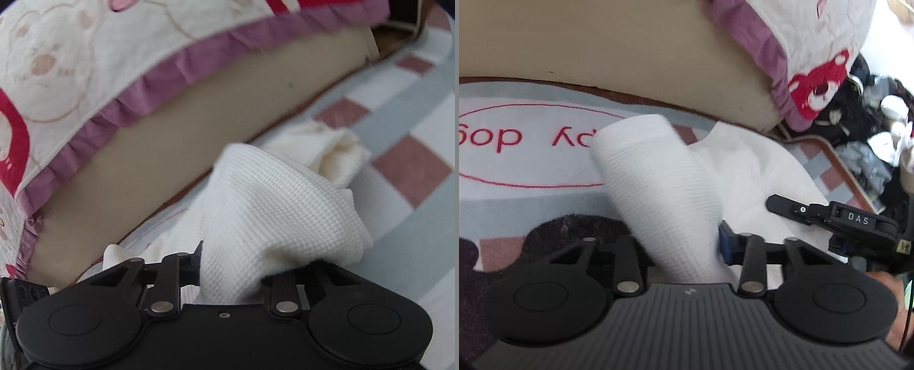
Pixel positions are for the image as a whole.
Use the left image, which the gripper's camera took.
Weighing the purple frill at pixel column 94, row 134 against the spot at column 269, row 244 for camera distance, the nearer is the spot at column 269, row 244.
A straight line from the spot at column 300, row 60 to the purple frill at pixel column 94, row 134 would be 13.2 inches long.
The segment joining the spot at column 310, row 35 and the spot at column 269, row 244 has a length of 12.6 inches.
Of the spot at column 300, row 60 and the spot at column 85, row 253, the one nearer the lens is the spot at column 300, row 60.
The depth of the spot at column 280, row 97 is 11.5 inches.
